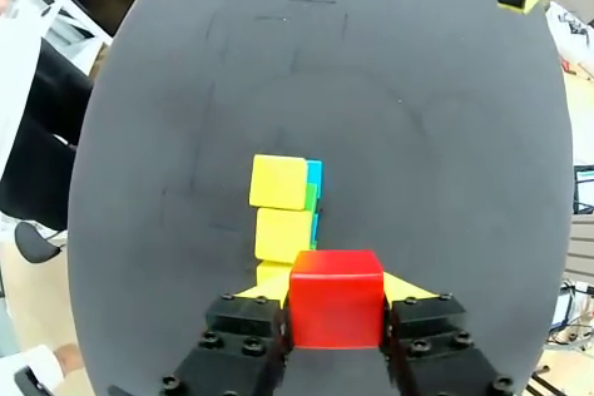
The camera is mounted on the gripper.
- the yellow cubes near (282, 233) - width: 1.4 in
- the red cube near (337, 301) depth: 3.2 in
